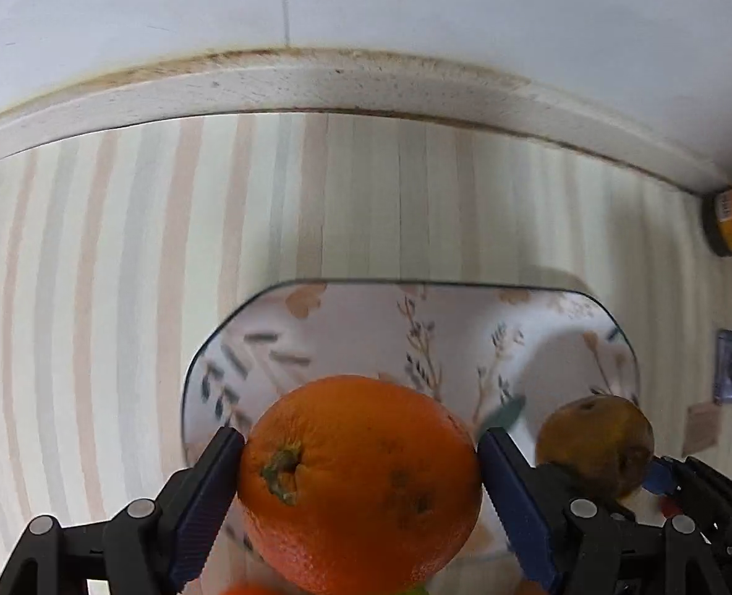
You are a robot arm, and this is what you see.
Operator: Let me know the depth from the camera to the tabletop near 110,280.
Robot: 19.3 cm
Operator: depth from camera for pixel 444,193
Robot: 22.5 cm
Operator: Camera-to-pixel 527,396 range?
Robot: 21.0 cm
